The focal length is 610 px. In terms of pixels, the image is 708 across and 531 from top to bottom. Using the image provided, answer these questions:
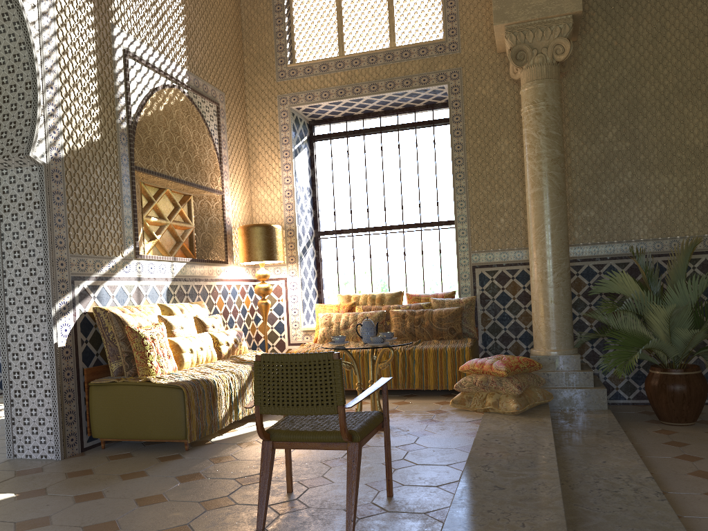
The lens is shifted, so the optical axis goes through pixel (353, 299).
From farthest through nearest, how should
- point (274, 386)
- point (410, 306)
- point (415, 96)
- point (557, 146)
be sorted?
point (415, 96)
point (410, 306)
point (557, 146)
point (274, 386)

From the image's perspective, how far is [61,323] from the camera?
653cm

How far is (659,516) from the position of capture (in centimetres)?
455

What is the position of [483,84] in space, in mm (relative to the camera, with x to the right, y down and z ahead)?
(2117, -3511, 9997)

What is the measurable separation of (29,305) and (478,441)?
4.92m

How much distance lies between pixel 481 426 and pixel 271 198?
604 cm

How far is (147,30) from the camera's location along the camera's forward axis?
8308 millimetres

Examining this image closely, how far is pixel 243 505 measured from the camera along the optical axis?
4711 mm

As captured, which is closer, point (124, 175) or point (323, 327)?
point (124, 175)

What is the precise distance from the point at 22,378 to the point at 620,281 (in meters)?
7.53

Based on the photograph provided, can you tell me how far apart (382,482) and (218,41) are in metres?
8.20

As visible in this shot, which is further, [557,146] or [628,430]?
[557,146]

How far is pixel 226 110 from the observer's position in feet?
34.2

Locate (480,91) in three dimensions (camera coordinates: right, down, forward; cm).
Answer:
(206, -340, 1001)

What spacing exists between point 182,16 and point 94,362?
5446mm

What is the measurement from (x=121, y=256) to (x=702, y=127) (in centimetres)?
847

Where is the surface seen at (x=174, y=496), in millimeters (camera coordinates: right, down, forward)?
(-1470, 1614, 5014)

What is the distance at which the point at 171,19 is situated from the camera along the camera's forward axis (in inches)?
350

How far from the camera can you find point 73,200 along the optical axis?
22.3 ft

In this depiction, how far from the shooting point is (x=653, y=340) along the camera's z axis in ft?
23.8

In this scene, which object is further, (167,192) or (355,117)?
(355,117)

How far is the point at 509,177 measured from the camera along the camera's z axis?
9910mm

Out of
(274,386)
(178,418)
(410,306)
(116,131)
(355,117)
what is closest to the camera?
(274,386)
